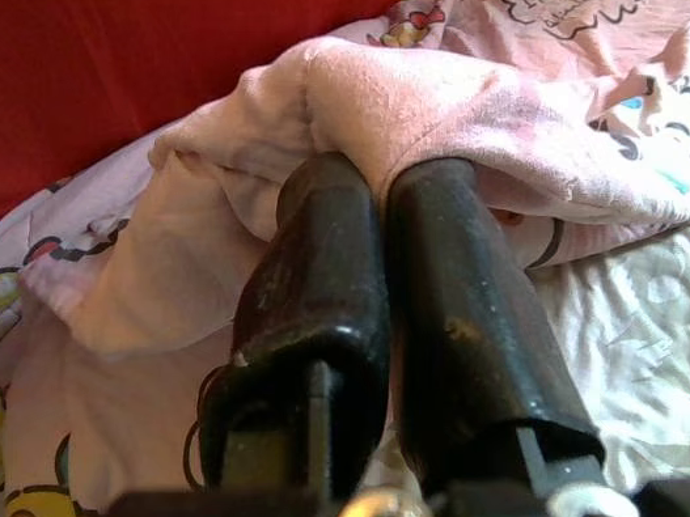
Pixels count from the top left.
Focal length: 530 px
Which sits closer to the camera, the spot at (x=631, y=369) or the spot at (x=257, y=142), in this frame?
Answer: The spot at (x=257, y=142)
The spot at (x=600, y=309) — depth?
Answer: 36.3 cm
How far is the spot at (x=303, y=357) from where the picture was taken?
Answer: 7.8 cm
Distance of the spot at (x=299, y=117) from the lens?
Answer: 10.4 cm
